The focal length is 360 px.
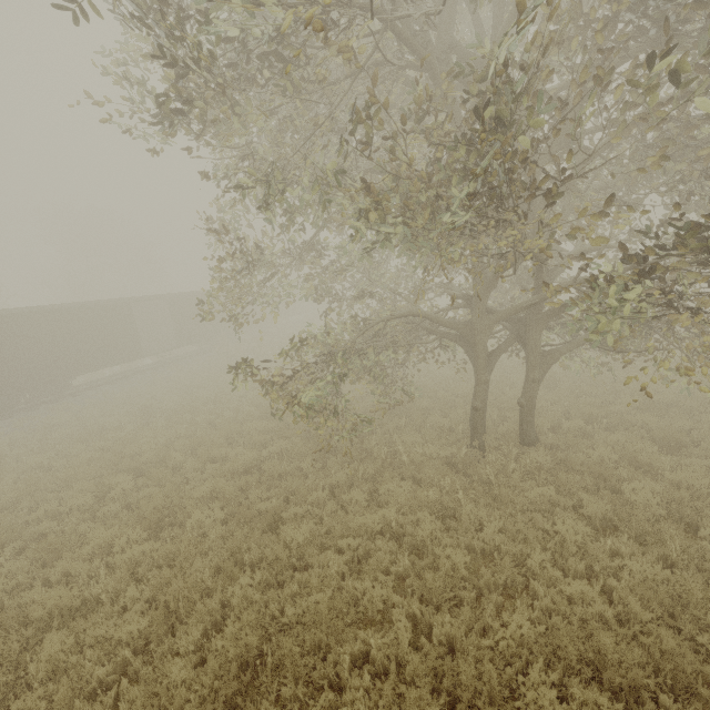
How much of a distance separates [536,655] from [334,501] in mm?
4506

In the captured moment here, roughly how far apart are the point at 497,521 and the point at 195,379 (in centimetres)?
1836

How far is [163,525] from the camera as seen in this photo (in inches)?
323

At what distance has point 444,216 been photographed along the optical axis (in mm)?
4828

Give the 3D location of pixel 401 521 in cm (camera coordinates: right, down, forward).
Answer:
(94, 342, 727)

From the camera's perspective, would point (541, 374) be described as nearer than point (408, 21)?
No

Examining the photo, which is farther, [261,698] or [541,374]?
[541,374]

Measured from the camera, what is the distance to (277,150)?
24.8ft

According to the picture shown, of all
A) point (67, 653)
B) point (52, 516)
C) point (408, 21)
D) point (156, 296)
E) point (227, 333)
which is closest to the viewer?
point (67, 653)

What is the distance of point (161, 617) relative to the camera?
5.42 metres

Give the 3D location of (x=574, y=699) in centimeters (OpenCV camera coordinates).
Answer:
(251, 395, 407)

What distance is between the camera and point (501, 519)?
7035 millimetres

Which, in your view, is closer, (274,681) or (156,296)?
(274,681)

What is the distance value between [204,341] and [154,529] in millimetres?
23622

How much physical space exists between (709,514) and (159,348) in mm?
27963

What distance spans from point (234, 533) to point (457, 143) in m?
7.68

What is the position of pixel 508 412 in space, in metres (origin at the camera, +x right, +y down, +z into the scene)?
(4.95, 1.84, 11.43)

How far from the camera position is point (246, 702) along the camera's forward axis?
13.8ft

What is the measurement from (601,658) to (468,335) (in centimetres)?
649

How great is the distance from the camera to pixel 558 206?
415 inches

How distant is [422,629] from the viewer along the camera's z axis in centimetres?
525

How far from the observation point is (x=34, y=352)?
684 inches

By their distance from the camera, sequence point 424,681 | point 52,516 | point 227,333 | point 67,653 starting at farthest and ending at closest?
point 227,333 → point 52,516 → point 67,653 → point 424,681
